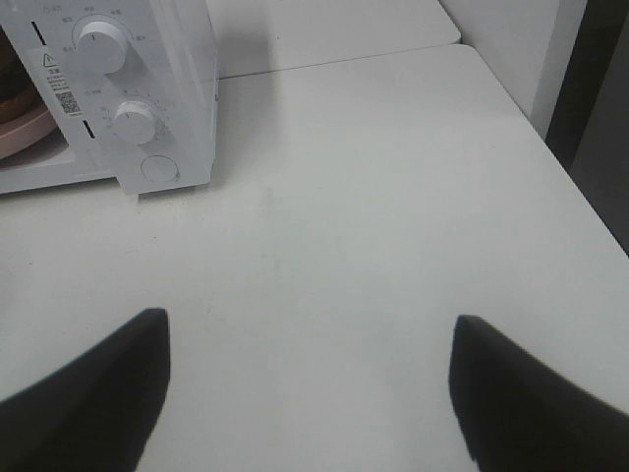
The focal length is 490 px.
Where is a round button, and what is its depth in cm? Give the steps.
Position in the image: (101, 44)
Edges: (94, 71), (110, 23)
Apparent size = √((110 - 94)² + (71 - 23)²) = 51 px
True size ≈ 4.0 cm
Depth = focal length × true size / apparent size = 490 × 4.0 / 51 = 38.4 cm
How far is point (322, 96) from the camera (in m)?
0.631
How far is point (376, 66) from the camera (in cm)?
66.7
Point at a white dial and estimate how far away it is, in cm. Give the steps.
Position in the image: (136, 123)
Edges: (123, 139), (149, 105)
Apparent size = √((149 - 123)² + (139 - 105)²) = 43 px
True size ≈ 3.8 cm
Depth = focal length × true size / apparent size = 490 × 3.8 / 43 = 43.3 cm
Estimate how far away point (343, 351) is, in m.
0.388
